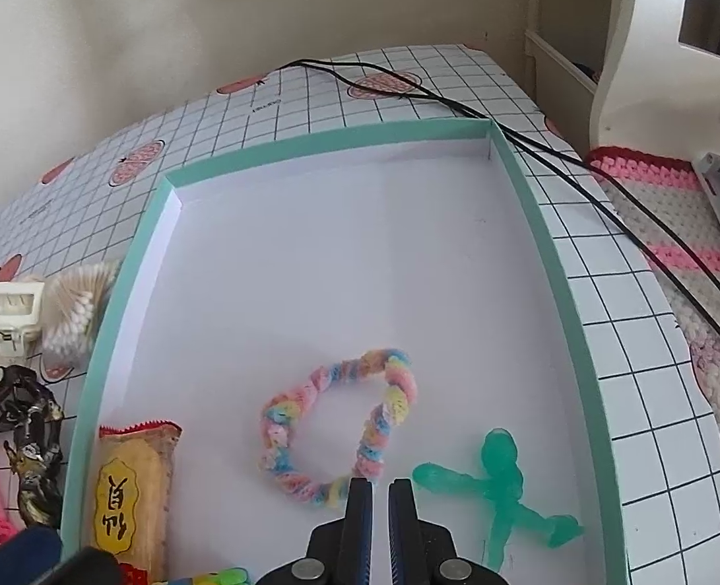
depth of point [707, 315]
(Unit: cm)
~17.2 cm

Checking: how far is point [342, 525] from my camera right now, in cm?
~8.9 cm

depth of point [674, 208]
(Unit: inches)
~9.0 in

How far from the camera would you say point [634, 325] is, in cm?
~17.5 cm

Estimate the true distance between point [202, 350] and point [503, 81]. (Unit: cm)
~35.7 cm

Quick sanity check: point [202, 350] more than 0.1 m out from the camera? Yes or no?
yes

